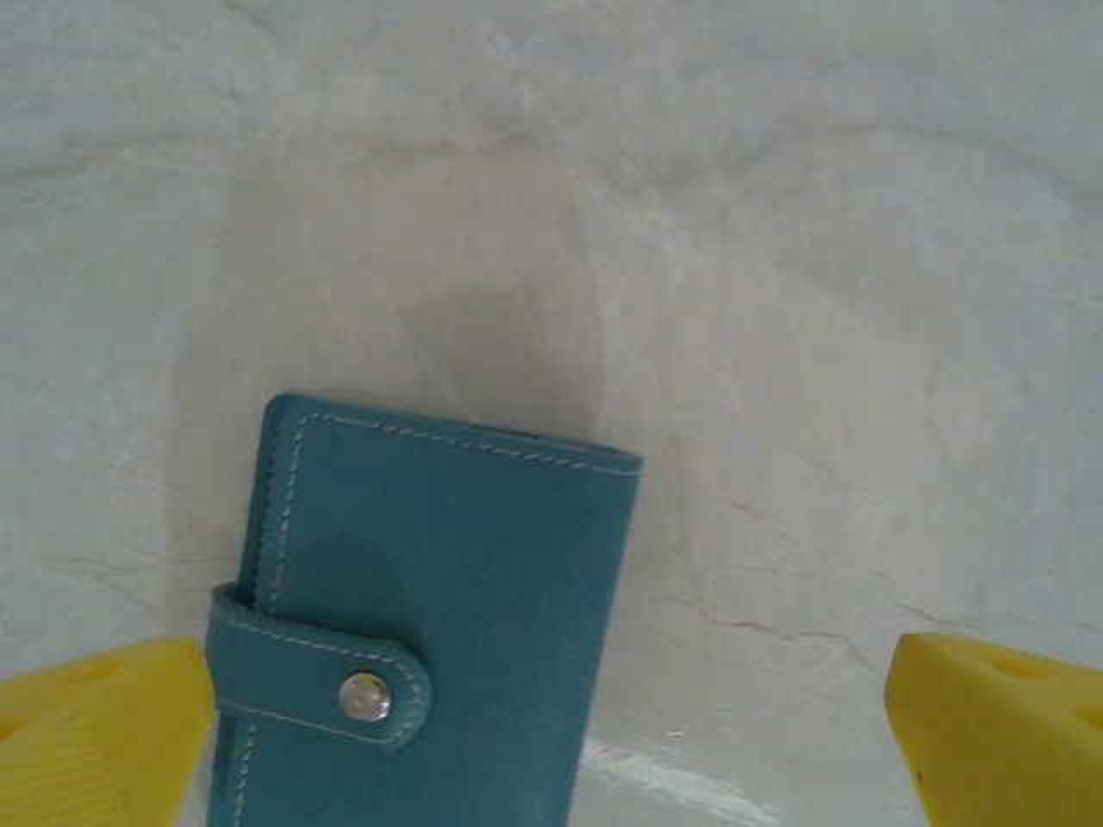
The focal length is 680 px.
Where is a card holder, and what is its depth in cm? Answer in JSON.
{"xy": [431, 603], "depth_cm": 12.7}
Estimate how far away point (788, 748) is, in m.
0.163
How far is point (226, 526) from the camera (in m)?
0.144
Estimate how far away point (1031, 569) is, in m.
0.164
